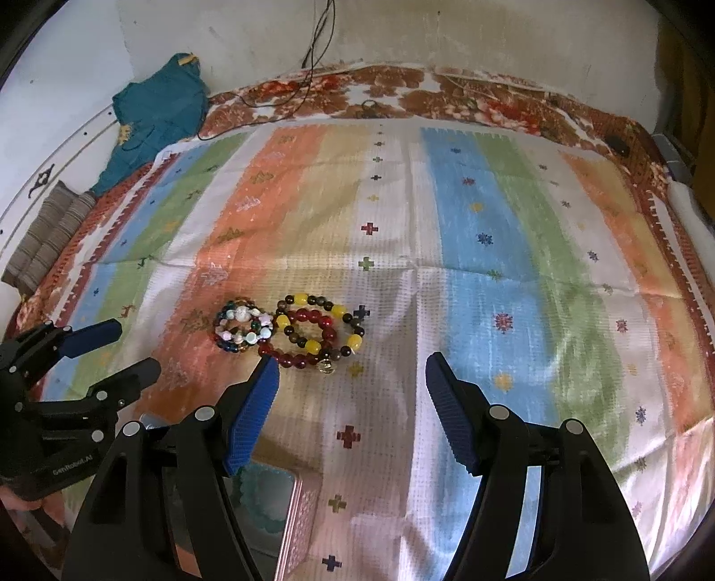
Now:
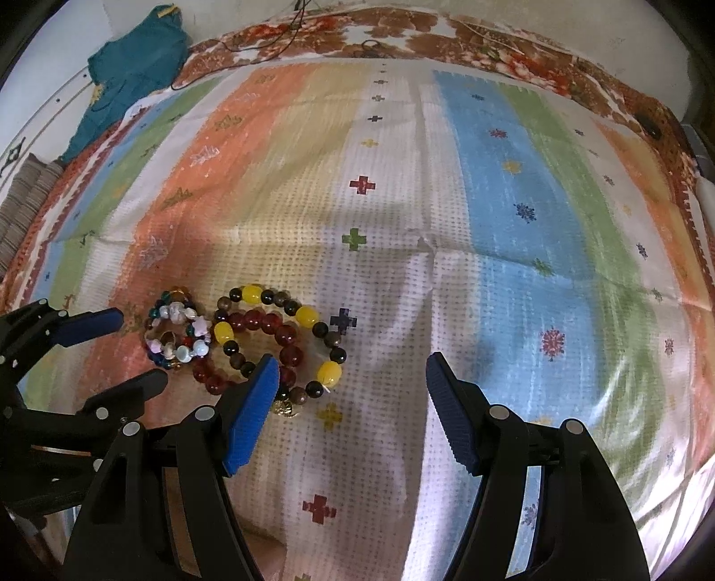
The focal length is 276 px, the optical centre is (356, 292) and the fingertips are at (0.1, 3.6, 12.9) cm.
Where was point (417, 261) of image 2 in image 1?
[406, 275]
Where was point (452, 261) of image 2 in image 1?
[429, 273]
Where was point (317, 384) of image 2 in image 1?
[347, 348]
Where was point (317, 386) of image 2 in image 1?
[347, 349]
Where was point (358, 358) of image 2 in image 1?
[371, 333]
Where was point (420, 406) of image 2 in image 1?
[412, 359]
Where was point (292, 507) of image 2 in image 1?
[329, 438]
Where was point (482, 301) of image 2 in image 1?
[449, 296]
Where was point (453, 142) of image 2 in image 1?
[433, 192]
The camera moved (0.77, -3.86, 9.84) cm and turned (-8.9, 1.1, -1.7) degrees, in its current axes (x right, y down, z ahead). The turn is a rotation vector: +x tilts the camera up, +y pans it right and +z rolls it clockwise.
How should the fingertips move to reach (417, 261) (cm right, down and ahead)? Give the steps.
Same point in image 1: (406, 275)
Lens distortion: small
Corrected for the turn = (406, 275) rotated by (8.9, -1.1, 1.7) degrees = (403, 233)
Shift in y = 233 - 261 = -28 px
Pixels from centre = 233 - 292 = -59 px
Depth = (focal length * move down - pixels from centre * move ahead) / shift = (276 * (-3.86) - (-59) * 9.84) / (-28) = (-1065.36 - (-580.56)) / (-28) = -484.8 / (-28) = 17.3 cm
Right of the camera = (x - centre x) * depth / focal length = (417 - 356) * 17.3 / 276 = 3.8 cm
Down from the camera = (y - centre y) * depth / focal length = (261 - 292) * 17.3 / 276 = -1.9 cm
From the fingertips = (right, down, depth) - fingertips = (3.8, -1.9, 17.3) - (0.1, 3.6, 12.9) = (3.7, -5.5, 4.4) cm
Is that point where the fingertips would close? no
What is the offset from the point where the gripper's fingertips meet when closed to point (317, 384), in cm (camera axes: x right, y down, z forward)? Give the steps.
Same point in image 1: (347, 348)
Lens distortion: small
Corrected for the turn = (347, 348) rotated by (8.9, -1.1, 1.7) degrees = (341, 304)
Shift in y = 304 - 384 = -80 px
Pixels from centre = 304 - 292 = 12 px
Depth = (focal length * move down - pixels from centre * move ahead) / shift = (276 * (-3.86) - 12 * 9.84) / (-80) = (-1065.36 - 118.08) / (-80) = -1183.44 / (-80) = 14.8 cm
Right of the camera ~ -2.2 cm
Down from the camera ~ 5.2 cm
From the fingertips = (right, down, depth) - fingertips = (-2.2, 5.2, 14.8) - (0.1, 3.6, 12.9) = (-2.3, 1.6, 1.9) cm
Is that point where the fingertips would close? no
